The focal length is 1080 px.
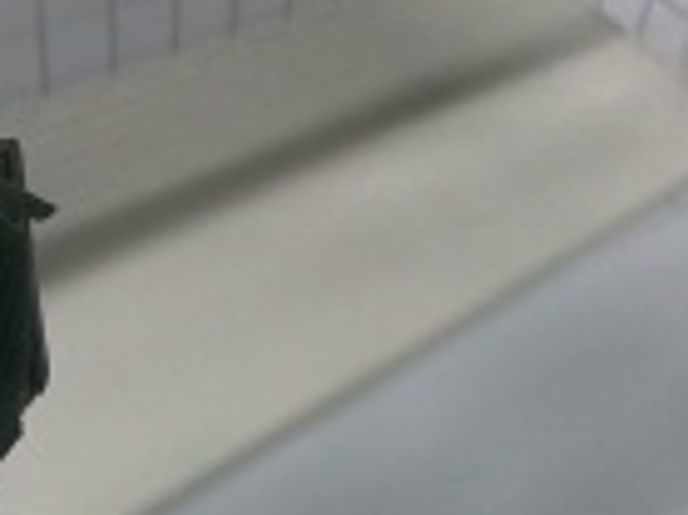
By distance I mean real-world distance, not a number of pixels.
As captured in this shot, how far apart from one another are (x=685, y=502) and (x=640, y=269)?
0.300 ft

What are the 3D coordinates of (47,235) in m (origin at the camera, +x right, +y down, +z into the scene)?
(-0.088, -0.008, 0.337)

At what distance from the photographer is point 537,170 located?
0.384m

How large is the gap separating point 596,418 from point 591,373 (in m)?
0.017

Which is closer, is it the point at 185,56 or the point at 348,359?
the point at 348,359

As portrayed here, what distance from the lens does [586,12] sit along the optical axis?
0.457 metres

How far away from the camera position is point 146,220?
0.347 metres

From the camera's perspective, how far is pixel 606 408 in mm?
333

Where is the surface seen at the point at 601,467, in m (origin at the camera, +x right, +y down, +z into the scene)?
(0.077, 0.062, 0.318)

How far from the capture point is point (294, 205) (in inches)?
14.11

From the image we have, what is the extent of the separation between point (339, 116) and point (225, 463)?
0.143 m

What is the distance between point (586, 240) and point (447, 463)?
0.322 ft

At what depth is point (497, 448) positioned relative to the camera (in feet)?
1.046

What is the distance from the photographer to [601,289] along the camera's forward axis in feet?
1.199

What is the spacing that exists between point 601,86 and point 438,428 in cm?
17.2

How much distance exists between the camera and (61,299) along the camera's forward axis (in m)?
0.322

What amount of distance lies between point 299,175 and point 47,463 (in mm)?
128

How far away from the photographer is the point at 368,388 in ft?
1.073

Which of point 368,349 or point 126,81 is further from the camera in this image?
point 126,81

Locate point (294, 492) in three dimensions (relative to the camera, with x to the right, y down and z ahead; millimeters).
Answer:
(-12, 63, 303)
